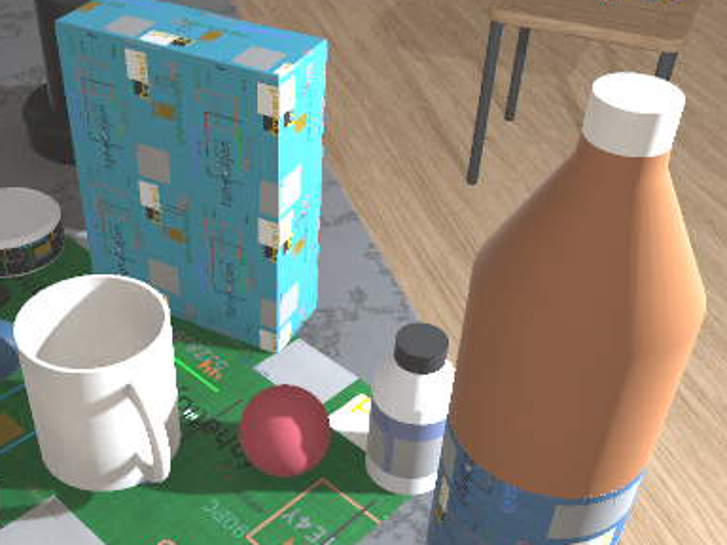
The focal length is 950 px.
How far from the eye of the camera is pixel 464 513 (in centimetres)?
42.0

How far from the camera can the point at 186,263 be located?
666mm

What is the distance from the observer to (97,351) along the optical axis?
60.9 centimetres

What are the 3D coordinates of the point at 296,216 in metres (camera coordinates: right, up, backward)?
(-0.045, 0.037, -0.633)

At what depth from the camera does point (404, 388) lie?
538 mm

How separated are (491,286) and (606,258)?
45 mm

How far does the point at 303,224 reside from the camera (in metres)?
0.649

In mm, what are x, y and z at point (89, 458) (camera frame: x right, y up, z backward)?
(-162, -110, -548)

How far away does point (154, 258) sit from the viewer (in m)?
0.677

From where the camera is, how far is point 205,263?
0.658 meters

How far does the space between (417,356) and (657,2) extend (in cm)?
200.6

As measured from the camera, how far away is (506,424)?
0.376 meters

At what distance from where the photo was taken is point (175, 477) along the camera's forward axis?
578 mm

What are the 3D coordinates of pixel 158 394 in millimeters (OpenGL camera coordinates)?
(-120, -71, -548)
